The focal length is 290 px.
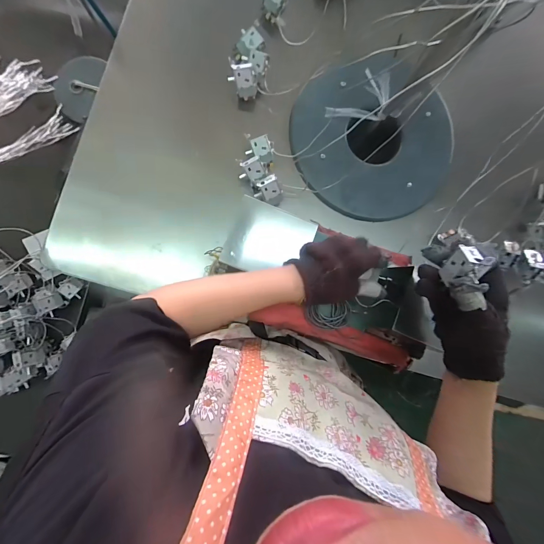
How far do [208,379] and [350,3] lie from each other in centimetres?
70.9

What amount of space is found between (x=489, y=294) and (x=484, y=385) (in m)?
0.123

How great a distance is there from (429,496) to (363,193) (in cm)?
45.6

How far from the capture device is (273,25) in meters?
0.553

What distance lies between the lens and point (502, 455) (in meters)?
1.223

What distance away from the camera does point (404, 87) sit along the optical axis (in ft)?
1.615

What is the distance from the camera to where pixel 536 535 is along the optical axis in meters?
1.255

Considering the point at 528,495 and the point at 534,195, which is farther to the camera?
the point at 528,495

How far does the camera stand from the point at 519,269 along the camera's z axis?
0.562m

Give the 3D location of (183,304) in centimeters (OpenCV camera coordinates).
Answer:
(-10.9, 3.9, 36.3)

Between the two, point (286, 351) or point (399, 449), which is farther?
point (286, 351)

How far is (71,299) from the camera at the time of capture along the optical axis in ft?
2.121

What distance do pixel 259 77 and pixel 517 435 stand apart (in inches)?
60.22

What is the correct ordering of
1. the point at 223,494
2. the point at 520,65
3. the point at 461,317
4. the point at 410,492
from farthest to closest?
1. the point at 520,65
2. the point at 461,317
3. the point at 410,492
4. the point at 223,494

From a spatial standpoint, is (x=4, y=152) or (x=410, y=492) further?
(x=4, y=152)

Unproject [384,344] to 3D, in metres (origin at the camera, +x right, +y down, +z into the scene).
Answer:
(0.211, 0.136, 0.552)

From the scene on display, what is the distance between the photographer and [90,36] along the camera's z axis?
670 millimetres

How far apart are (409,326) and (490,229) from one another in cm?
29.1

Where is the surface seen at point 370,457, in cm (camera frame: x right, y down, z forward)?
(9.2, 17.3, 27.6)

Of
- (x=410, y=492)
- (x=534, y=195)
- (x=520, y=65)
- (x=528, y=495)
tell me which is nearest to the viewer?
(x=410, y=492)

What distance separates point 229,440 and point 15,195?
0.773 m

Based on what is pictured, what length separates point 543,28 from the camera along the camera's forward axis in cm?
45.4

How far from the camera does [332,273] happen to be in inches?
15.33
